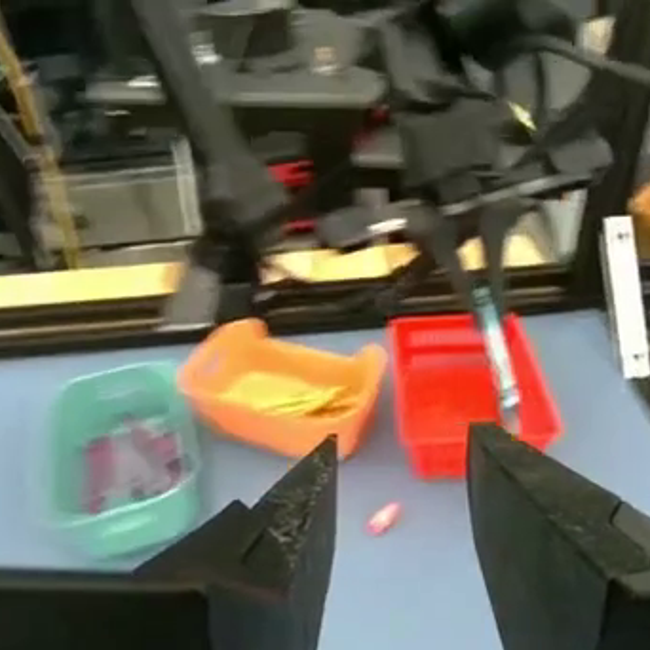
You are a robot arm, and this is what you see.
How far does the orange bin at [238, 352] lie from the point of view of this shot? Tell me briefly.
Around 568 mm.
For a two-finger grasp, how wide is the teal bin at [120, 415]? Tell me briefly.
Just about 113 mm.
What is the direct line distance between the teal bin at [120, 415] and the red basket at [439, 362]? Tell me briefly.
About 288 mm apart.
